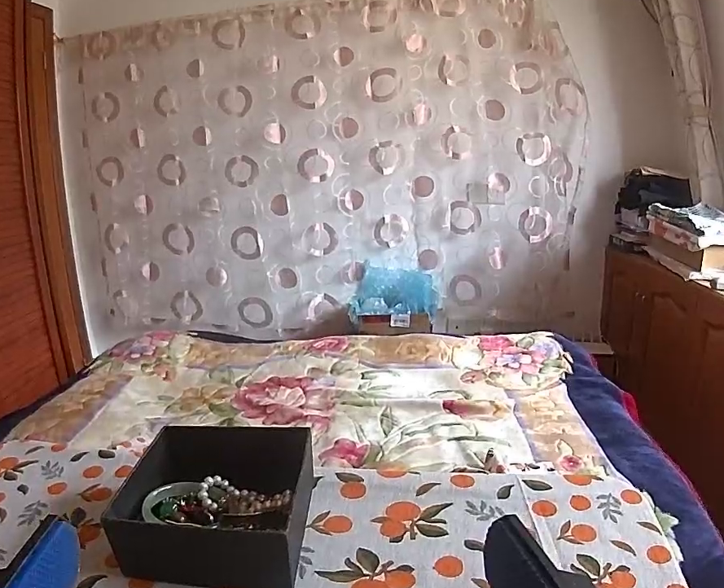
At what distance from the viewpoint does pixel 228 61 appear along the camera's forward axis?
6.513ft

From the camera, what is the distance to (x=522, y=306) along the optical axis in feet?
7.086

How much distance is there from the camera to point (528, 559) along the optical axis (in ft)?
0.278

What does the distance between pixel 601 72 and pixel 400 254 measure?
4.235 feet

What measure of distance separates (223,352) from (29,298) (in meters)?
0.611

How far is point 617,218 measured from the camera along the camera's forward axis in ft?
6.785

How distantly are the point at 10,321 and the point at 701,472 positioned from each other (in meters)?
2.095

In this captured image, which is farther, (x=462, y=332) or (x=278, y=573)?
(x=462, y=332)

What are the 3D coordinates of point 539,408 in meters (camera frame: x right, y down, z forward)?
(0.429, 0.254, 1.124)

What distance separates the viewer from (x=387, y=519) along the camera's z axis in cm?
35.7

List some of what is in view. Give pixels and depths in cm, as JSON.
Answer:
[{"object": "jewelry", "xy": [216, 503], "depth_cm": 33.4}]

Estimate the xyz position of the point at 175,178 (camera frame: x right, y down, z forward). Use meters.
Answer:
(-0.808, -0.539, 2.103)

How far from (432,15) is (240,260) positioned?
1.395m

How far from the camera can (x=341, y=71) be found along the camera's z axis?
6.550 feet

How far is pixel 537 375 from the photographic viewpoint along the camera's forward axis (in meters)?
1.296

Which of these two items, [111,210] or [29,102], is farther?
[111,210]

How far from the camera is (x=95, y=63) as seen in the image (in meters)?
1.966

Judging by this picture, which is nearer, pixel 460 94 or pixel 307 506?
pixel 307 506
